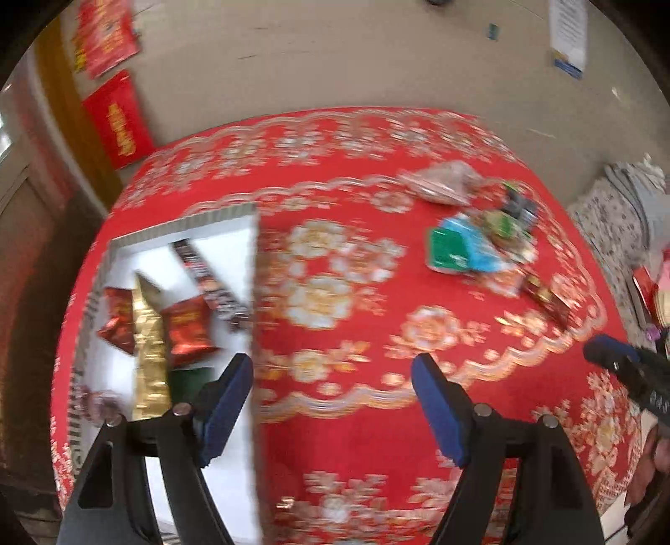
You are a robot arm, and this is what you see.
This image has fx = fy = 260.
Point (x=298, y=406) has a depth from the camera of 7.3 in.
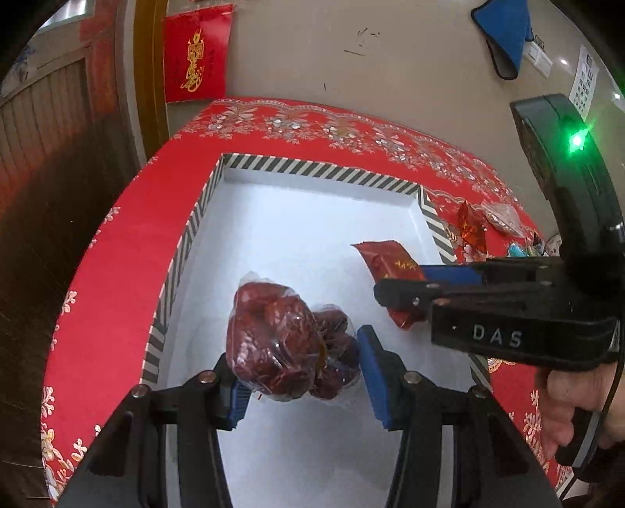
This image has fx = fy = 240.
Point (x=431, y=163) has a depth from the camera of 15.8 in.
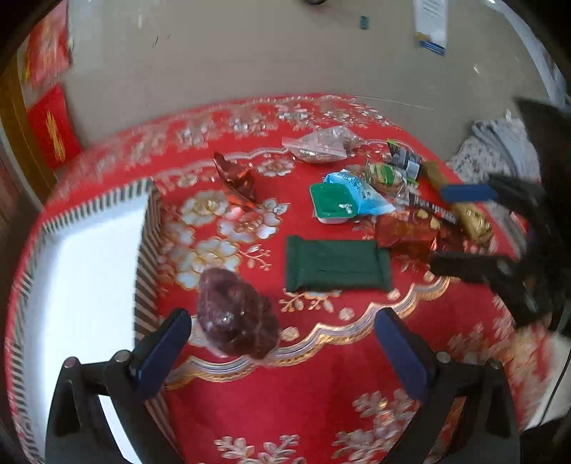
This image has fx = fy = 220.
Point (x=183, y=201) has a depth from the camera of 9.6 in.
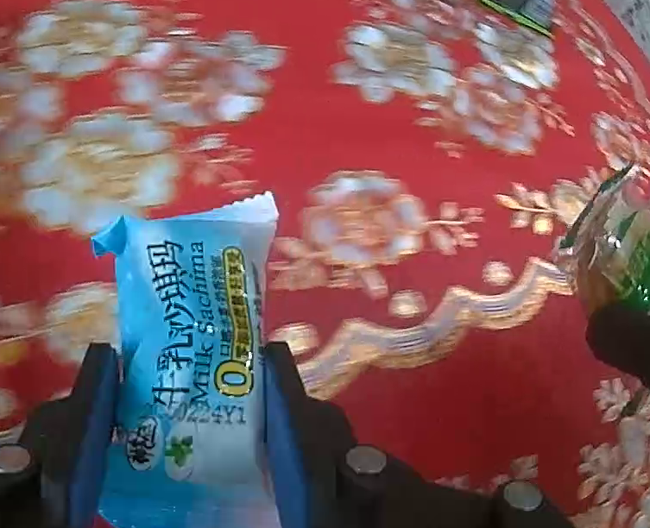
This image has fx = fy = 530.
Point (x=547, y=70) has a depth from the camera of 11.9 in.
